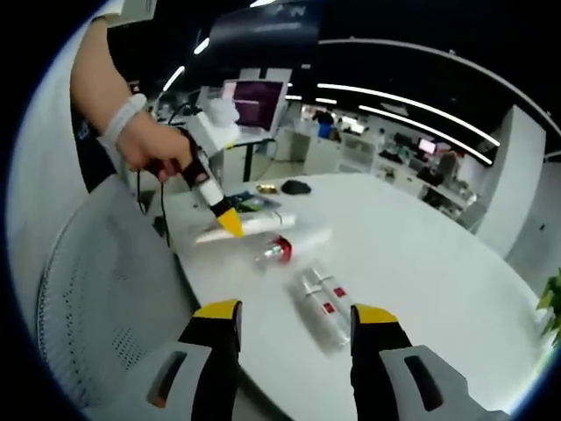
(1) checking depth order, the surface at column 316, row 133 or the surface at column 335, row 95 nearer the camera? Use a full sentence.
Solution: Depth-wise, of the surface at column 316, row 133 and the surface at column 335, row 95, the nearer is the surface at column 316, row 133.
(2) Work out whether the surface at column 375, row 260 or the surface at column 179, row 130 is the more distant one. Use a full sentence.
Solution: Between the surface at column 375, row 260 and the surface at column 179, row 130, the more distant from the lens is the surface at column 375, row 260.
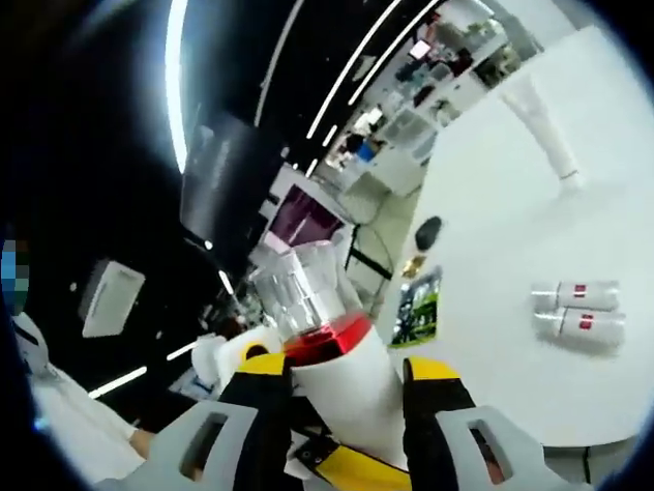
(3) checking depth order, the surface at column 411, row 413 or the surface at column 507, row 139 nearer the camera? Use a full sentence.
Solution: Depth-wise, of the surface at column 411, row 413 and the surface at column 507, row 139, the nearer is the surface at column 411, row 413.
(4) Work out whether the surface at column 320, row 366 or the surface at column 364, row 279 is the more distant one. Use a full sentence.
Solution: Between the surface at column 320, row 366 and the surface at column 364, row 279, the more distant from the lens is the surface at column 364, row 279.
